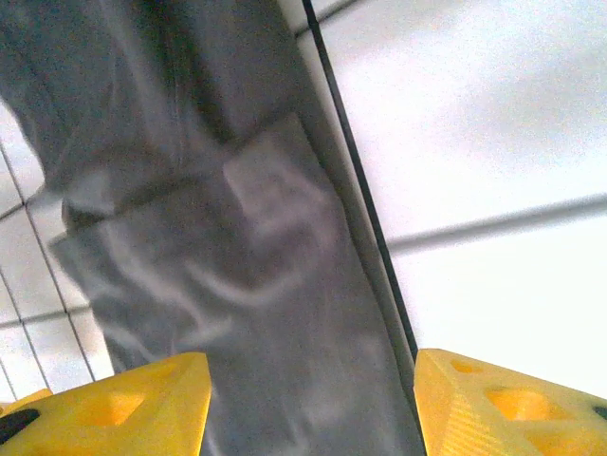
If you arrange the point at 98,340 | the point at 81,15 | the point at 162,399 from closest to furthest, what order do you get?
the point at 162,399
the point at 81,15
the point at 98,340

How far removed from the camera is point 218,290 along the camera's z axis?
201 mm

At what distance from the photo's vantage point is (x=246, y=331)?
0.202 m

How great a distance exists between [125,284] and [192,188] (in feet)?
0.285

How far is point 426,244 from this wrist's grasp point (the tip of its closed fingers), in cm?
8.5

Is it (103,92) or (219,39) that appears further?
(103,92)

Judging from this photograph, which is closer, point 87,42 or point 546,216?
point 546,216

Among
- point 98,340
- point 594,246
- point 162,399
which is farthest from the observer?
point 98,340

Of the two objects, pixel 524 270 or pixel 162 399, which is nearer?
pixel 162 399

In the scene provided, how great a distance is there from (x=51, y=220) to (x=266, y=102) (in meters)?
0.233

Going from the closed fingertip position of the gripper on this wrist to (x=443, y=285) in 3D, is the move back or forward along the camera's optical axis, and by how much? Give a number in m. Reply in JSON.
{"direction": "forward", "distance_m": 0.063}

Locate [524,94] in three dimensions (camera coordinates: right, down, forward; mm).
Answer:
(75, -47, 127)

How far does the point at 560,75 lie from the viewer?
0.121m

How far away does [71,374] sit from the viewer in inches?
13.92

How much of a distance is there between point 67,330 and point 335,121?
316mm

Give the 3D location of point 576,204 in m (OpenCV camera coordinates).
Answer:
(0.093, -0.009, 0.127)

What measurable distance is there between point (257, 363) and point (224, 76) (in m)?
0.150

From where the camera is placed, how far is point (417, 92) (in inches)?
5.63

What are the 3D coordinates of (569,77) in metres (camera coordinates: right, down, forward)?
(0.086, -0.050, 0.120)

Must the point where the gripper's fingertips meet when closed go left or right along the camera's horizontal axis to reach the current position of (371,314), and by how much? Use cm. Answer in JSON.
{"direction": "right", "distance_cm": 3.0}

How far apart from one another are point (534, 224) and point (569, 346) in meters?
0.048

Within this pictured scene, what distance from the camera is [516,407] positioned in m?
0.071

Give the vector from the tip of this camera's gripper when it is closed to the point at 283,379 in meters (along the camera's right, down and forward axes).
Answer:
(-0.013, 0.045, 0.108)

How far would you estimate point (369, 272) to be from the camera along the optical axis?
0.559ft

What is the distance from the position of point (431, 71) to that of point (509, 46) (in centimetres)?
2.6

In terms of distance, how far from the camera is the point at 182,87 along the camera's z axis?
0.194 meters

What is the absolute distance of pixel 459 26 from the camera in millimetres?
131
